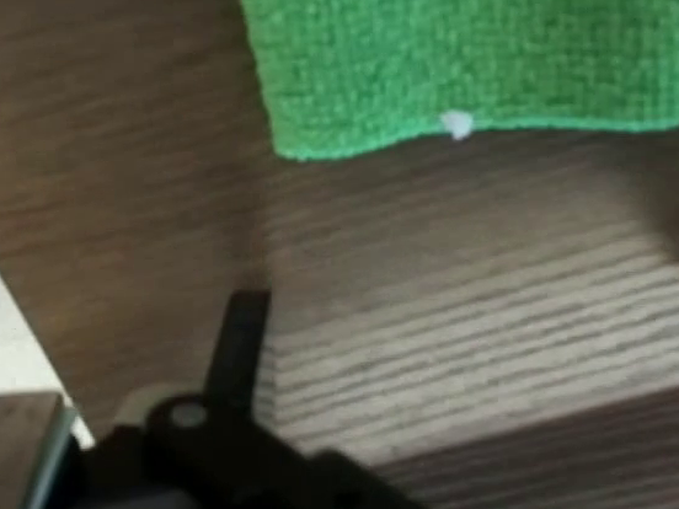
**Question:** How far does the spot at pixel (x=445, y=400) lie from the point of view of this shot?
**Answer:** 184 mm.

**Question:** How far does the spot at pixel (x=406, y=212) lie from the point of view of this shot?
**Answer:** 161 mm.

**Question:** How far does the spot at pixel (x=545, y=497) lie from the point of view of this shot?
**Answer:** 200 mm.

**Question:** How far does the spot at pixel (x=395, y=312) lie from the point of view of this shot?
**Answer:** 173 mm.

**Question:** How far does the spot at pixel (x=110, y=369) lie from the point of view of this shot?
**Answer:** 179 mm.

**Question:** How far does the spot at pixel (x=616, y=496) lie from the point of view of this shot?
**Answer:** 200 mm.

